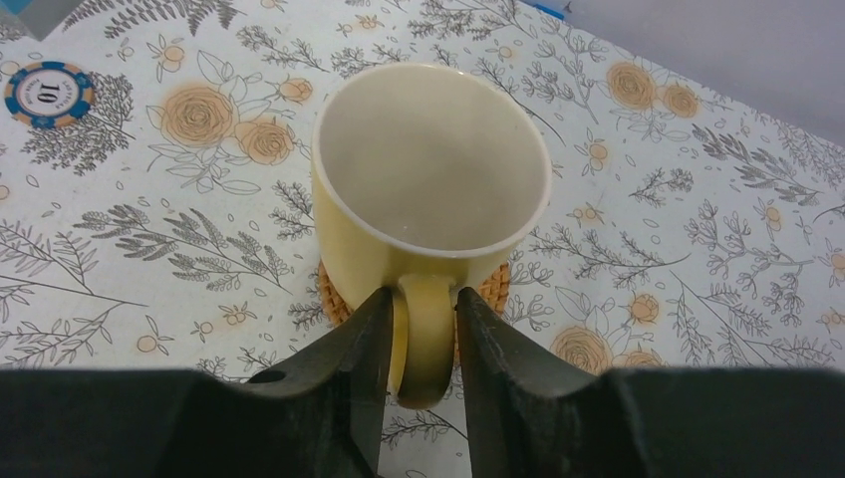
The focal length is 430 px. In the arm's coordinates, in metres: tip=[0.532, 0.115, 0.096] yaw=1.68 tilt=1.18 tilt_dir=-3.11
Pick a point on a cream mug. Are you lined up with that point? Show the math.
Cream mug: at (432, 164)
Where the gripper would land if it went straight down: (424, 296)
Offset right in the image ~ 0.008 m
Offset up in the image ~ 0.063 m
Image right, in the arm's axes = (cos(yaw), sin(yaw)) = (cos(1.68), sin(1.68)) = (-0.109, 0.994)
Image up, in the arm's axes = (-sin(yaw), cos(yaw)) = (-0.994, -0.109)
Move = offset right * image right + offset up * image up = 0.008 * (-0.109, 0.994) + 0.063 * (-0.994, -0.109) = (-0.063, 0.001) m
Target = tip + move = (0.532, 0.115) + (-0.063, 0.001) = (0.469, 0.116) m
Distance to move = sqrt((-0.063)**2 + 0.001**2) = 0.063 m
Lined up (within 0.02 m)? 0.063 >= 0.02, so no
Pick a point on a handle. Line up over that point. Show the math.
Handle: at (423, 313)
Where the gripper would land if it went straight down: (424, 296)
Offset right in the image ~ -0.004 m
Offset up in the image ~ -0.009 m
Image right, in the arm's axes = (cos(yaw), sin(yaw)) = (cos(1.68), sin(1.68)) = (-0.109, 0.994)
Image up, in the arm's axes = (-sin(yaw), cos(yaw)) = (-0.994, -0.109)
Move = offset right * image right + offset up * image up = -0.004 * (-0.109, 0.994) + (-0.009) * (-0.994, -0.109) = (0.009, -0.003) m
Target = tip + move = (0.532, 0.115) + (0.009, -0.003) = (0.541, 0.112) m
Distance to move = sqrt(0.009**2 + (-0.003)**2) = 0.009 m
Already lined up (within 0.02 m)? 0.009 < 0.02, so yes
